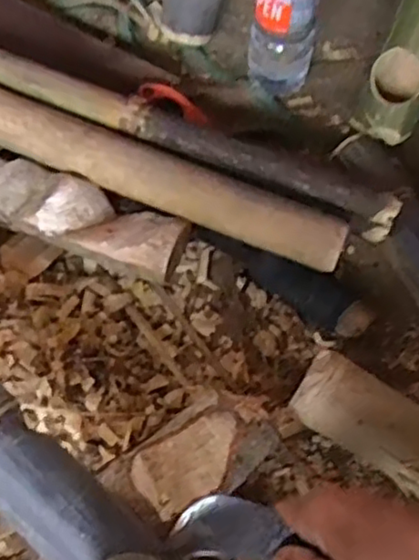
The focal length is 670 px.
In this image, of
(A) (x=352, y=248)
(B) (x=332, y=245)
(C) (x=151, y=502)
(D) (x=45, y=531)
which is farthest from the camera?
(A) (x=352, y=248)

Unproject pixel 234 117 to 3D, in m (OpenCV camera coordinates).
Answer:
(0.028, -0.182, 0.750)

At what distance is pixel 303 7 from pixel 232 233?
0.816ft

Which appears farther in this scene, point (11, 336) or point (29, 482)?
point (11, 336)

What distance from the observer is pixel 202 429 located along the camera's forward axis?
1.768ft

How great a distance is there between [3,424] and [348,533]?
246mm

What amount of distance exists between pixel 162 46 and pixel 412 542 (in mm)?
628

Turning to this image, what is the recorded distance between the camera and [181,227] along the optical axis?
62.9cm

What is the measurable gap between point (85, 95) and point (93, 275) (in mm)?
181

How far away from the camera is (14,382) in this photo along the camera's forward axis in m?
0.592

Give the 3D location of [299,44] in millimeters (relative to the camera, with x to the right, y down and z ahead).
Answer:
(96, -252, 714)

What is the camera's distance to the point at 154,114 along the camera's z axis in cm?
65.3

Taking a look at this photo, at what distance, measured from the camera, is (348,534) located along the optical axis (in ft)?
1.226

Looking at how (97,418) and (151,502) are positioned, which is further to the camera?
(97,418)

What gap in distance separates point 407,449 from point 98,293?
31.0 centimetres

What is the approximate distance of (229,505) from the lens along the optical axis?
440mm

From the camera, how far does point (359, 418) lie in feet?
1.807

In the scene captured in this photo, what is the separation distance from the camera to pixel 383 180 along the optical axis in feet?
2.212

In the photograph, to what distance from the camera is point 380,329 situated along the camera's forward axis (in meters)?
0.650

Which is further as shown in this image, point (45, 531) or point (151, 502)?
point (151, 502)

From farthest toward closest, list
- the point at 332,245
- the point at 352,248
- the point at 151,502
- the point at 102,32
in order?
the point at 102,32 > the point at 352,248 > the point at 332,245 > the point at 151,502

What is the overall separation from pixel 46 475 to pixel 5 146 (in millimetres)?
355

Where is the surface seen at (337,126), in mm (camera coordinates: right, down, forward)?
(146, -175, 762)
